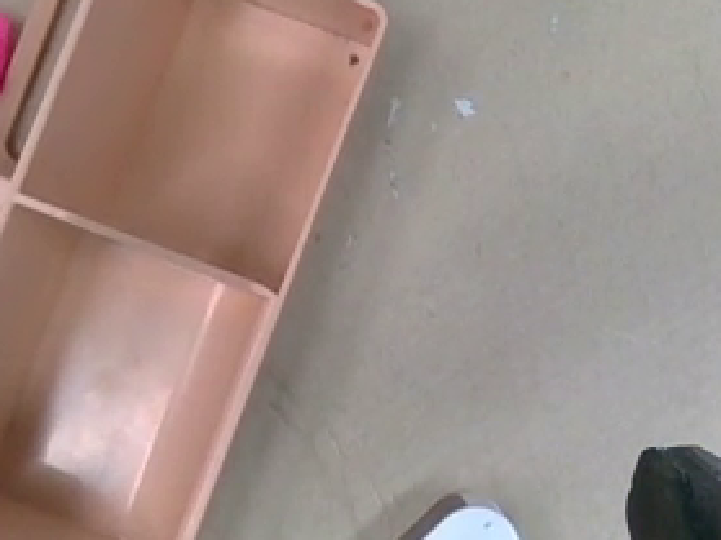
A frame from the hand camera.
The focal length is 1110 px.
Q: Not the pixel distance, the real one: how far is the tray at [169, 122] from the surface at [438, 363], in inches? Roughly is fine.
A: About 4 in.
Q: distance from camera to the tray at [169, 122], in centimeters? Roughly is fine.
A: Close to 34 cm.
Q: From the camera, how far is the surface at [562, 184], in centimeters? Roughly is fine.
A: 34 cm.
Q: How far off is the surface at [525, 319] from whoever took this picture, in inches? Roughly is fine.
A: 13 in from the camera.
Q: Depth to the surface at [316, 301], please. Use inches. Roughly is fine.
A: Maybe 13 in.
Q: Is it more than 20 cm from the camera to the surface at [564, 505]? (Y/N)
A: Y
